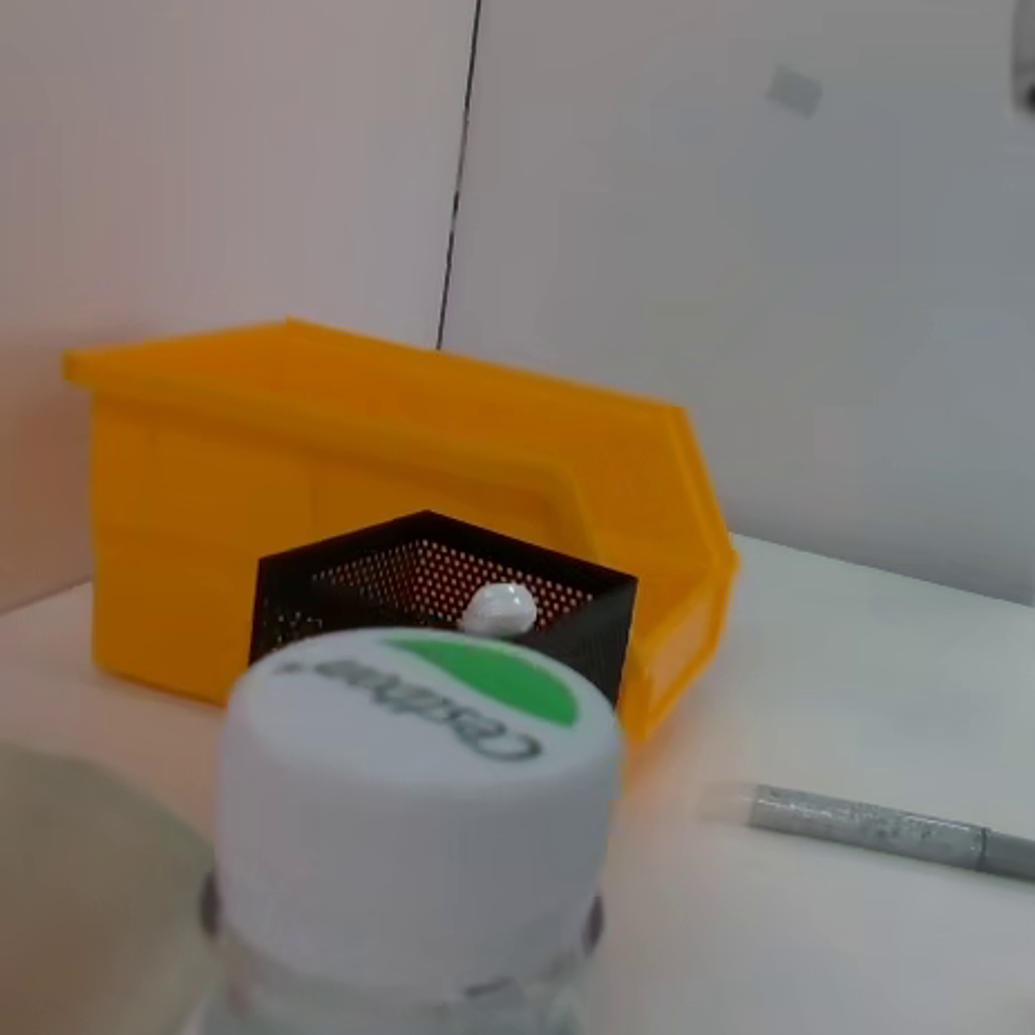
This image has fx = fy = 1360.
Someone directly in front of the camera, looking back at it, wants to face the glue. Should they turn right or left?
left

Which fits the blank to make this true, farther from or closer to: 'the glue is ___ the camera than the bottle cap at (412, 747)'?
farther from

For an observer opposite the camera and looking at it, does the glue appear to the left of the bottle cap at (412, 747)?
yes

